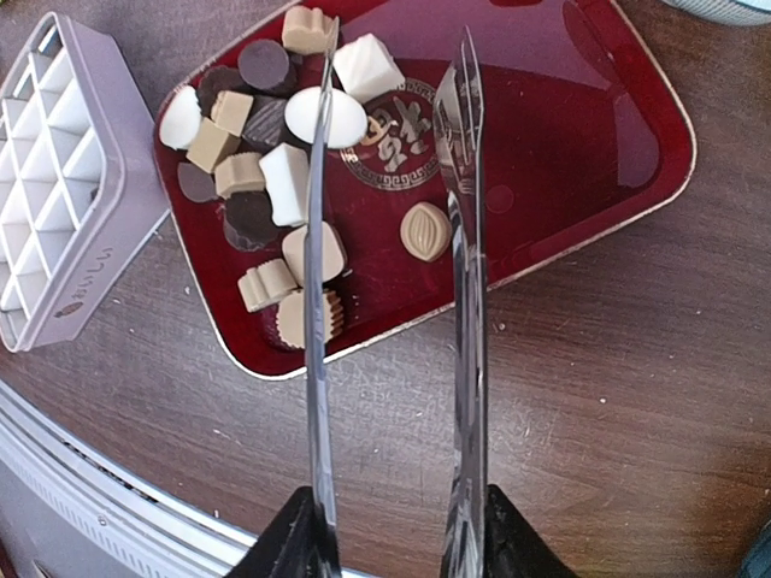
Q1. Where is the chocolate at (266, 66) left-right relative to the gripper fingers, and how far? (in mm) Reply in plain English.
A1. Centering the tool tip on the chocolate at (266, 66) calls for a sideways translation of 63 mm to the left.

Q2. Camera view: the red tray at (590, 145) left or right of the gripper? Reply in plain English.
A2. To center on the red tray at (590, 145), the arm must translate right.

Q3. What distance along the pointing axis separates the jaws from the chocolate at (266, 66)? (in mm) Reply in plain English.
A3. In the pointing direction, the distance still to close between the jaws and the chocolate at (266, 66) is 138 mm.

Q4. Depth of the red tray at (590, 145) from the viewer? (in mm) Reply in plain English.
A4. The distance from the camera to the red tray at (590, 145) is 160 mm.

Q5. What's the gripper-frame vertical offset between the gripper's line and the red tray at (590, 145)? (in mm) Reply in plain English.
A5. In end-effector coordinates, the vertical delta from the gripper's pointing axis to the red tray at (590, 145) is 80 mm up.

